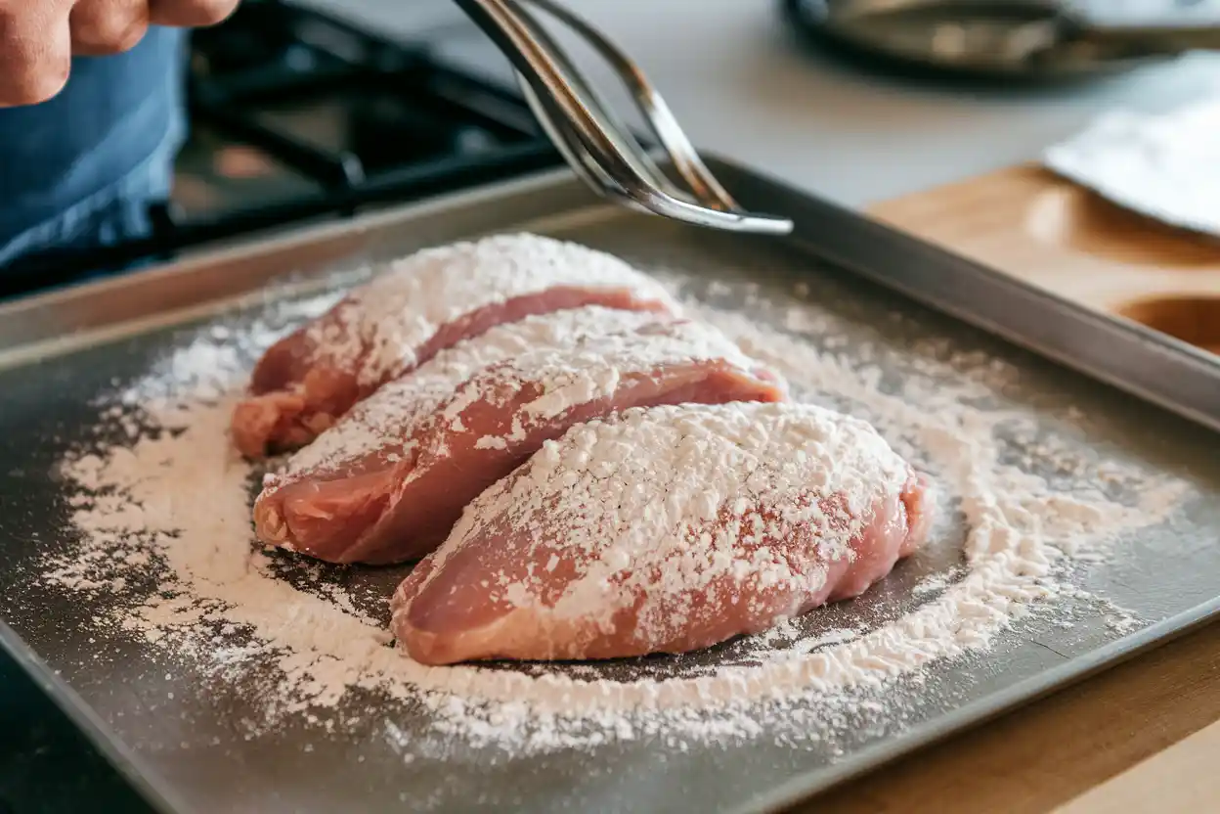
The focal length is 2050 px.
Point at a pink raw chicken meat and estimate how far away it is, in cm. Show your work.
Pixel: (667, 536)
Opposite edges: (392, 602), (915, 474)
Size in pixels = √((915 − 392)² + (602 − 474)²) = 538 px
Physical size ≈ 16.5 cm
Distance = focal length × physical size / size in pixels = 2050 × 16.5 / 538 = 62.9 cm
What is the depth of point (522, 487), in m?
0.64
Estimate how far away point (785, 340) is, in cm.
79.9
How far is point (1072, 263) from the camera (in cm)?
85.7
